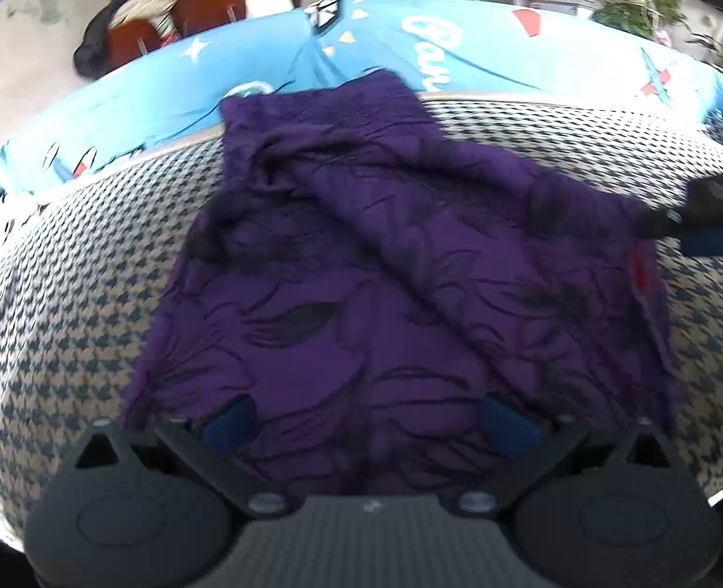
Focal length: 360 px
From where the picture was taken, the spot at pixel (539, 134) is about 35.8cm away.
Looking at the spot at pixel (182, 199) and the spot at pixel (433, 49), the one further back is the spot at pixel (433, 49).
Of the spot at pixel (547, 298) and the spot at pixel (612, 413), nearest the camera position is the spot at pixel (612, 413).
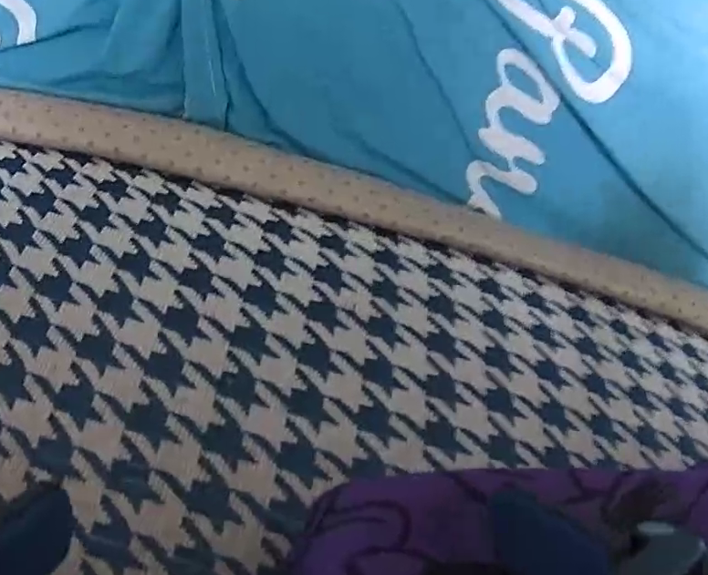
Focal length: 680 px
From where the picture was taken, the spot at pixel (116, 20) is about 29.2cm away.
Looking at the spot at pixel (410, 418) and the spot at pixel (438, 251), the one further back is the spot at pixel (438, 251).
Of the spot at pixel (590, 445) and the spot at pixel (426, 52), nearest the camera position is the spot at pixel (590, 445).
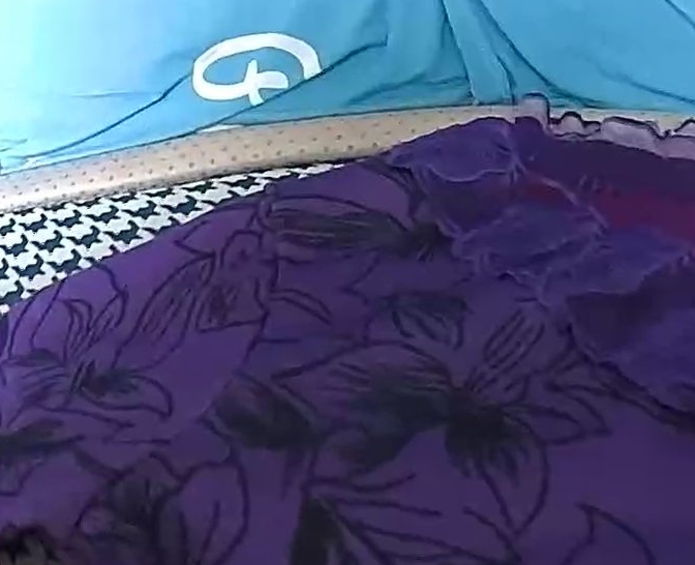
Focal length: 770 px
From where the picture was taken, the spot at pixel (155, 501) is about 22.2cm away.
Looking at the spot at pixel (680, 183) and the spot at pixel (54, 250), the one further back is the spot at pixel (54, 250).
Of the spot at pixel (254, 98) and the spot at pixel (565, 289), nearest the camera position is the spot at pixel (565, 289).
